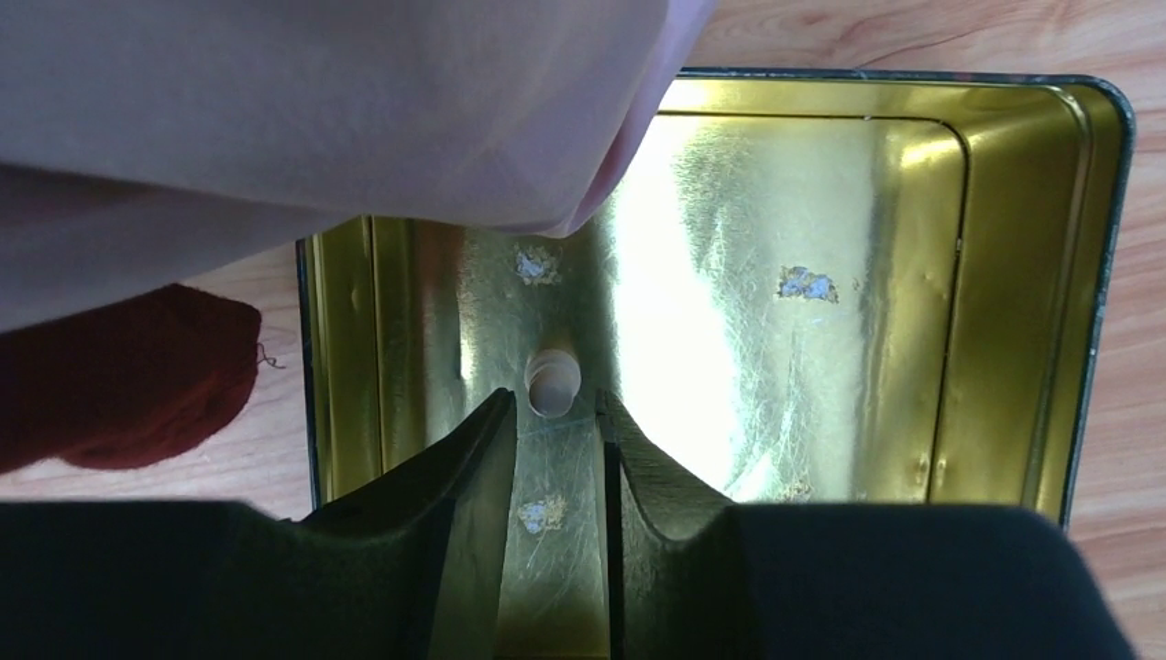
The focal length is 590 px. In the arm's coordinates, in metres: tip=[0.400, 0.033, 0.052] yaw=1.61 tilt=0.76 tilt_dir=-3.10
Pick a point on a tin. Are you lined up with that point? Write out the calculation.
Tin: at (1023, 275)
Spot straight below the gripper: (555, 394)
Offset right in the image ~ 0.115 m
Offset up in the image ~ 0.033 m
Image right, in the arm's axes = (cos(yaw), sin(yaw)) = (cos(1.61), sin(1.61)) = (-0.039, 0.999)
Image up, in the arm's axes = (-sin(yaw), cos(yaw)) = (-0.999, -0.039)
Move = offset right * image right + offset up * image up = 0.115 * (-0.039, 0.999) + 0.033 * (-0.999, -0.039) = (-0.037, 0.114) m
Target = tip + move = (0.400, 0.033) + (-0.037, 0.114) = (0.363, 0.147) m
Distance to move = sqrt((-0.037)**2 + 0.114**2) = 0.120 m
Lined up (within 0.02 m)? 0.120 >= 0.02, so no
